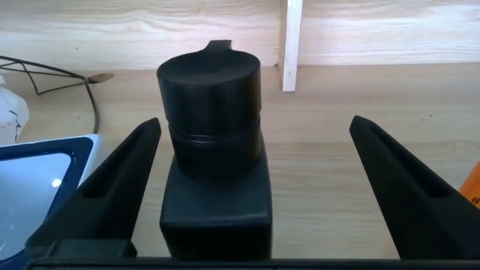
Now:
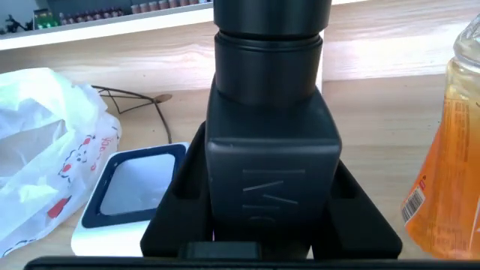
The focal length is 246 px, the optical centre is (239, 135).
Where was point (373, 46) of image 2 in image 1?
[355, 27]
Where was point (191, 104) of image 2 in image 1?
[137, 87]
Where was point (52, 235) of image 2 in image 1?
out of view
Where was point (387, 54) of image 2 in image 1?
[369, 37]
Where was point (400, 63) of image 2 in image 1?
[382, 49]
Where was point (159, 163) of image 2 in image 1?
[43, 165]
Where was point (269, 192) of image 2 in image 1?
moved
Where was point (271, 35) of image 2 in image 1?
on the gripper
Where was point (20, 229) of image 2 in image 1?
out of view
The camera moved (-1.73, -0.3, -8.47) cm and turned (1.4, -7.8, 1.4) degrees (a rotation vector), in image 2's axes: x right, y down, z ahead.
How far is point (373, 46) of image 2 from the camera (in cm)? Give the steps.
Match in image 1: (355, 27)
Lens distortion: small
Without the rotation = (355, 27) rotated by (-1.4, 7.8, -1.4) degrees = (395, 23)
Shift in y = 23 − 46 = -23 px
Pixels from centre = 23 − 135 = -112 px
Depth = (focal length × move down − pixels from centre × move ahead) ÷ shift = (246 × (-0.3) − (-112) × (-8.47)) ÷ (-23) = (-73.8 − 948.64) ÷ (-23) = -1022.44 ÷ (-23) = 44.5 cm
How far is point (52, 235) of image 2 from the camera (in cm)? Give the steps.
Match in image 1: out of view, so can't triangulate
Estimated depth ≈ 28.1 cm
